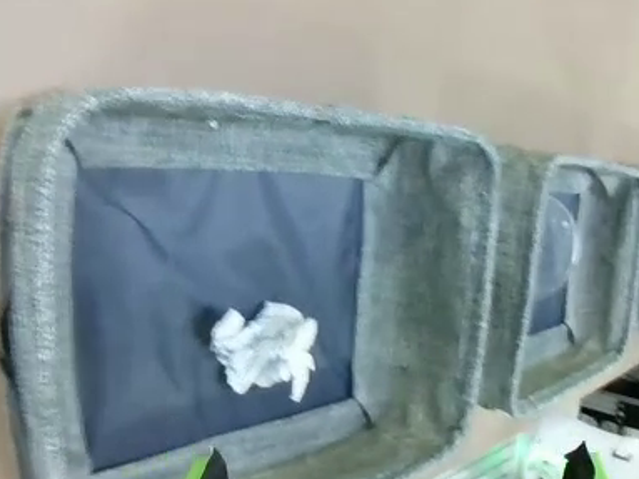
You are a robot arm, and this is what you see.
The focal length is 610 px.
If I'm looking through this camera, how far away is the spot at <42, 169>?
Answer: 19.3 cm.
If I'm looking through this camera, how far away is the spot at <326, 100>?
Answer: 39.2 cm.
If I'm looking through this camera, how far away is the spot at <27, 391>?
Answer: 21.5 cm.
